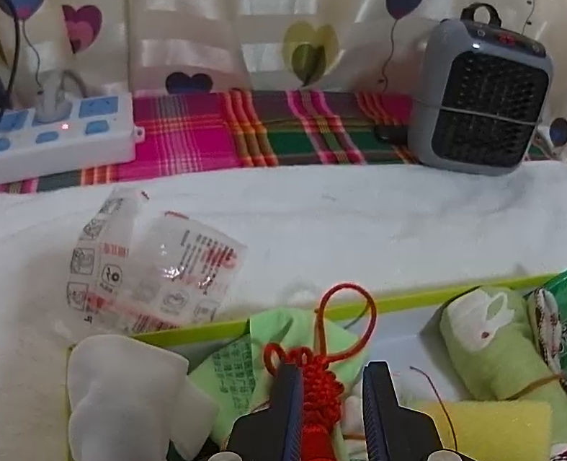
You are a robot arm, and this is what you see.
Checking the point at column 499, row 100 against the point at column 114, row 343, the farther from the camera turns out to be the point at column 499, row 100.
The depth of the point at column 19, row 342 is 0.19 metres.
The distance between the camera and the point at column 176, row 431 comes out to 0.13 metres.
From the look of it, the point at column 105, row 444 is 0.10 metres from the camera.
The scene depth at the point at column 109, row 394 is 0.11 metres.
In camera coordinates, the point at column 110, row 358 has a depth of 0.11 metres.
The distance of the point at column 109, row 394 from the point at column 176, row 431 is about 0.03 metres.
